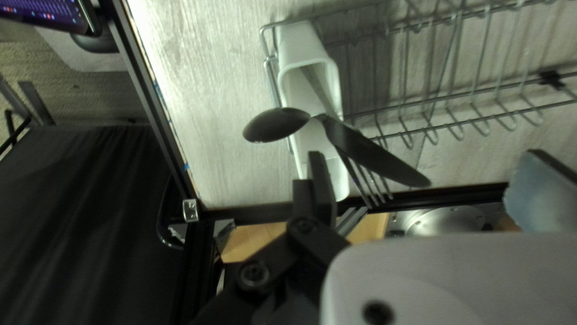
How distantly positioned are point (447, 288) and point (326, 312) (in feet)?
0.09

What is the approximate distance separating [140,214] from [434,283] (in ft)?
3.57

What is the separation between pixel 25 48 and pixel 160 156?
640 mm

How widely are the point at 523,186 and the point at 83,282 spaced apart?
1020 millimetres

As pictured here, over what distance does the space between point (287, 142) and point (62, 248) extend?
35.17 inches

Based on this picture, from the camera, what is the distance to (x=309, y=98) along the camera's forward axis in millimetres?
243

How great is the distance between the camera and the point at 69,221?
40.12 inches

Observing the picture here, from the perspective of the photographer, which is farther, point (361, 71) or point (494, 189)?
point (494, 189)

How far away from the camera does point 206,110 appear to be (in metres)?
0.37

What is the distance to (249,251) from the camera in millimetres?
572

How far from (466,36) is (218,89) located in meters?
0.26

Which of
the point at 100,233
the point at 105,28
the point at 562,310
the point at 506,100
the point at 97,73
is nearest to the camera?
the point at 562,310

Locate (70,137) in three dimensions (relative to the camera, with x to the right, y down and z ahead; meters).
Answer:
(-0.894, -0.093, 1.353)

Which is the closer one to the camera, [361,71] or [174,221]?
[361,71]

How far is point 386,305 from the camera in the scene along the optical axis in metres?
0.07

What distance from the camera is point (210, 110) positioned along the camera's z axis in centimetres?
36.9

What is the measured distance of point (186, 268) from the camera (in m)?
0.42

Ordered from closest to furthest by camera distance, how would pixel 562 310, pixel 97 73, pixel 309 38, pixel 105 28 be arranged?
1. pixel 562 310
2. pixel 309 38
3. pixel 105 28
4. pixel 97 73

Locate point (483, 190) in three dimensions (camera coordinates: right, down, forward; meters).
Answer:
(0.298, 0.045, 0.486)

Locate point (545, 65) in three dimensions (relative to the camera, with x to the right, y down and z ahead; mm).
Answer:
(284, -103, 352)

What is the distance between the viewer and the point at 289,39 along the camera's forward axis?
10.57 inches

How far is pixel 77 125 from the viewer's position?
1.44 m

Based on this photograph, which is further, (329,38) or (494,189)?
(494,189)
